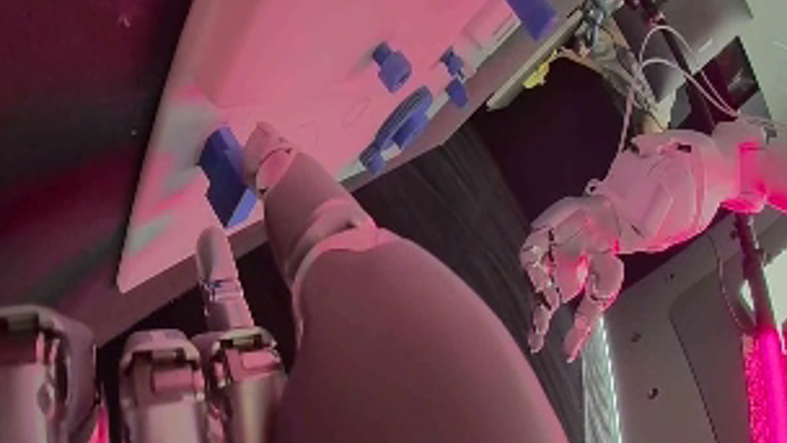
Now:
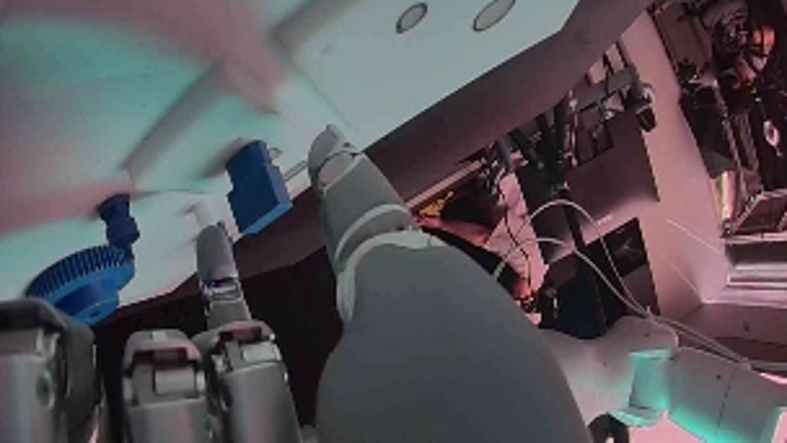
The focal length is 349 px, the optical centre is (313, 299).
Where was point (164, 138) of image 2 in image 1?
[489, 11]
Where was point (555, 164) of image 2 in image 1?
out of view
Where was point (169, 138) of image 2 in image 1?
[492, 11]
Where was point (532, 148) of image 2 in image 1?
out of view
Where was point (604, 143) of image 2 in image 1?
out of view
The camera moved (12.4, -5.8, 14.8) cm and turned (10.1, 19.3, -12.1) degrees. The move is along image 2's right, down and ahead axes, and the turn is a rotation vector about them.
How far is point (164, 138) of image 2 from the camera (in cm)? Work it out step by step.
In image 1: (489, 11)
Lens distortion: too large to triangulate
Estimated depth ≈ 10.4 cm
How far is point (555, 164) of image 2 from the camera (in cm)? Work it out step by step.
In image 1: out of view, so can't triangulate
Estimated depth ≈ 61.7 cm
